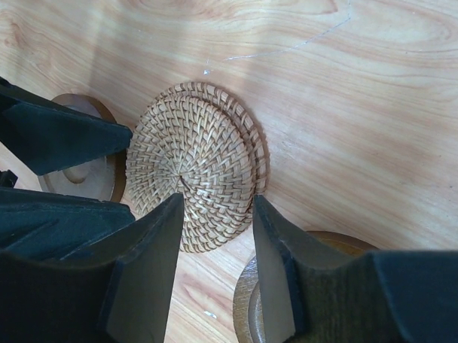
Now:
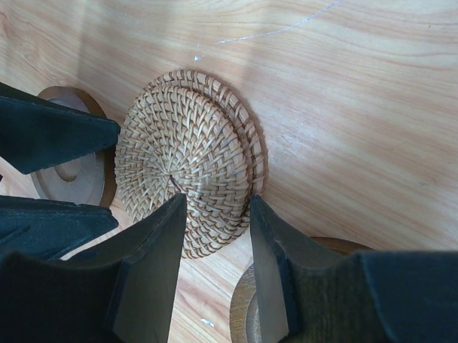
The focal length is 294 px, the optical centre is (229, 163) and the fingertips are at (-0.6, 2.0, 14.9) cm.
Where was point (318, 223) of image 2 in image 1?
[314, 218]
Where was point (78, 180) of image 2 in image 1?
[87, 182]
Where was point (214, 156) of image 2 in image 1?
[222, 159]
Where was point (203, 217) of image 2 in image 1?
[210, 213]
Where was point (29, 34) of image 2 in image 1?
[41, 45]
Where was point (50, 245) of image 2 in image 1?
[74, 238]
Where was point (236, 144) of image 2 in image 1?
[243, 147]
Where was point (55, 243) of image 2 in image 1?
[78, 236]
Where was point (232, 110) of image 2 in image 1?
[238, 118]
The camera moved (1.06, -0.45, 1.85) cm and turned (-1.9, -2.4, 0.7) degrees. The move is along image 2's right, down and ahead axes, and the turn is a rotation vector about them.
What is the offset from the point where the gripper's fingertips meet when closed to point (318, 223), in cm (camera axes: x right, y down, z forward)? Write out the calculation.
Match in image 1: (314, 218)
Lens distortion: small
With the camera's turn undone = (314, 218) rotated by (1.9, 2.4, -0.7) degrees = (328, 207)
Parallax in y = 207 − 223 = -16 px
Pixels from centre = 207 − 163 = 44 px
Depth = (focal length × move down − pixels from centre × move ahead) / parallax = (294 × (-0.45) − 44 × 1.85) / (-16) = (-132.3 − 81.4) / (-16) = -213.7 / (-16) = 13.4 cm
Right of the camera = (x − centre x) × depth / focal length = (318 − 229) × 13.4 / 294 = 4.1 cm
Down from the camera = (y − centre y) × depth / focal length = (223 − 163) × 13.4 / 294 = 2.7 cm
From the fingertips = (right, down, depth) − fingertips = (4.1, 2.7, 13.4) − (-0.6, 2.0, 14.9) = (4.7, 0.7, -1.5) cm
Between the fingers? maybe
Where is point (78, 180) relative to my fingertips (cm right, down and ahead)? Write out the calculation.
Match in image 1: (87, 182)
Lens distortion: small
With the camera's turn undone = (87, 182) rotated by (1.9, 2.4, -0.7) degrees = (102, 174)
Parallax in x = 102 − 78 = 24 px
Pixels from centre = 102 − 229 = -127 px
Depth = (focal length × move right − pixels from centre × move ahead) / parallax = (294 × 1.06 − (-127) × 1.85) / 24 = (311.64 − (-234.95)) / 24 = 546.59 / 24 = 22.8 cm
Right of the camera = (x − centre x) × depth / focal length = (78 − 229) × 22.8 / 294 = -11.7 cm
Down from the camera = (y − centre y) × depth / focal length = (180 − 163) × 22.8 / 294 = 1.3 cm
From the fingertips = (right, down, depth) − fingertips = (-11.7, 1.3, 22.8) − (-0.6, 2.0, 14.9) = (-11.1, -0.7, 7.9) cm
Between the fingers? no
